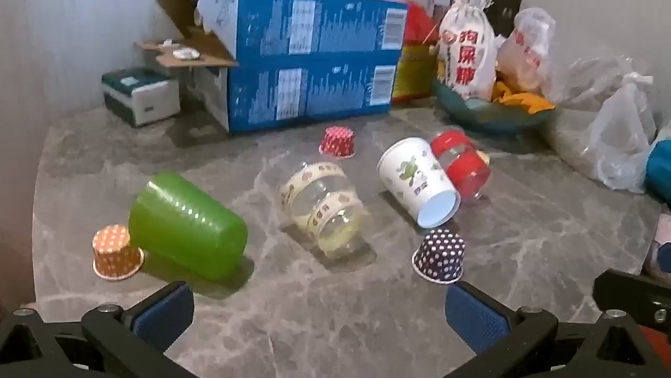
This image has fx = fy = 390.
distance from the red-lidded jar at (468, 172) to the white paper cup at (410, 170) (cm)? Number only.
7.8
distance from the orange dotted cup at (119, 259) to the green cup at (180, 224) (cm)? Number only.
6.8
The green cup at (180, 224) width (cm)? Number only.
6.0
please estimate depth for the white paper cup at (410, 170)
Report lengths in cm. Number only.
38.6
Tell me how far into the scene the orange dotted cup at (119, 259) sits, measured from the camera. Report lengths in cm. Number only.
29.0
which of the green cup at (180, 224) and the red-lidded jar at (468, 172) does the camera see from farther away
red-lidded jar
